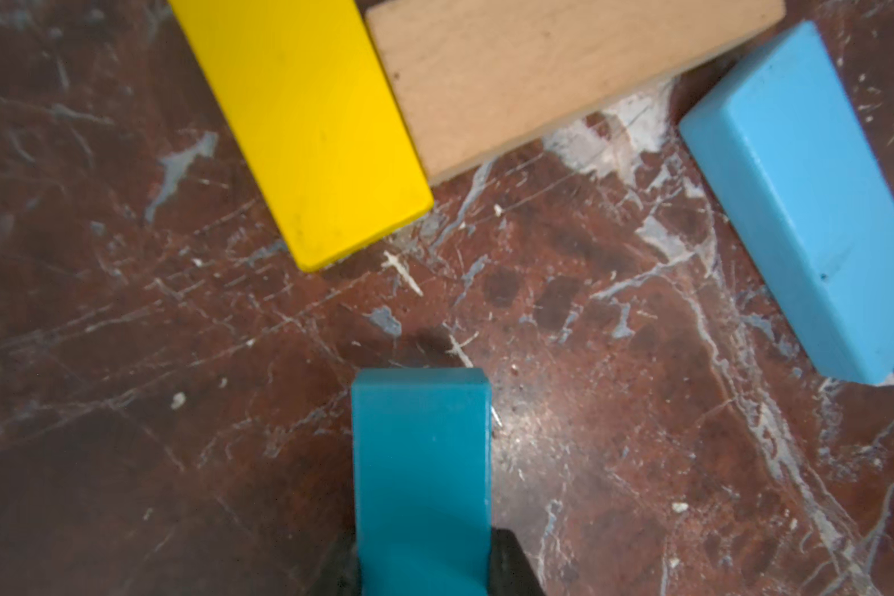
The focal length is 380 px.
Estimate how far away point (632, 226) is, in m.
0.10
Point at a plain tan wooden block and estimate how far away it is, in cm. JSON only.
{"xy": [498, 67], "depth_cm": 7.6}
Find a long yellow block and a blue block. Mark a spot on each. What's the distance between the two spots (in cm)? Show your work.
Long yellow block: pixel (286, 53), depth ≈ 6.9 cm
Blue block: pixel (418, 411), depth ≈ 7.7 cm
Difference in the image plane ≈ 6.6 cm
Depth difference = 7.7 − 6.9 = 0.8 cm
Distance = √(difference in the image plane² + depth difference²) = √(6.6² + 0.8²) = 6.6 cm
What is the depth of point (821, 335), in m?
0.11
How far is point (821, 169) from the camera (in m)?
0.09
